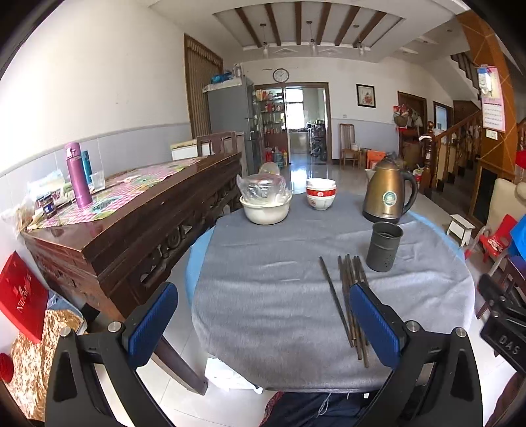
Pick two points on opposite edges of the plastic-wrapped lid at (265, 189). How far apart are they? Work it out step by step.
Actual size ≈ 16.2 cm
Edges: (239, 189), (287, 189)
Size in the image = 287 − 239 = 48 px
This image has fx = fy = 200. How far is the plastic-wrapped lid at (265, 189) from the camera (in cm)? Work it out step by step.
Depth = focal length × actual size / size in the image = 200 × 16.2 / 48 = 67.5 cm
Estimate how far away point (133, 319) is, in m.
0.070
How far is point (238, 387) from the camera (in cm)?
63.2
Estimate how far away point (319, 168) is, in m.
4.256
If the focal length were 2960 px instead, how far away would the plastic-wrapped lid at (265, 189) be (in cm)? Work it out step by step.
Depth = focal length × actual size / size in the image = 2960 × 16.2 / 48 = 999.0 cm
